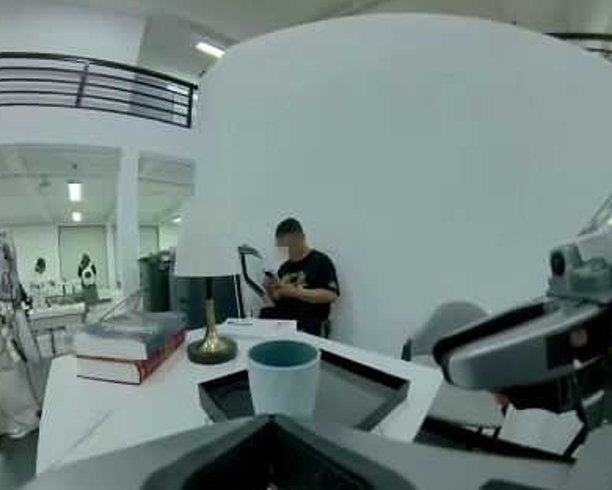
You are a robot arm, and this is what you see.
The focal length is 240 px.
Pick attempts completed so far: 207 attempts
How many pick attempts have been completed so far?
207 attempts
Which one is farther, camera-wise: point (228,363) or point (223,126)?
The more distant is point (223,126).
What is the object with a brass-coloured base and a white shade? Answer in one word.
Lamp
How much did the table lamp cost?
I can't tell the lamp's price from the photo.
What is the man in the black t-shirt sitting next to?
He is sitting next to a large white wall.
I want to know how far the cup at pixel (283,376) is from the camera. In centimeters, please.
Approximately 19.3 cm.
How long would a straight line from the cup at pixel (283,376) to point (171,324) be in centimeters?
That's roughly 44.6 cm.
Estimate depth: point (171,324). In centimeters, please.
Looks like 50.3 cm.
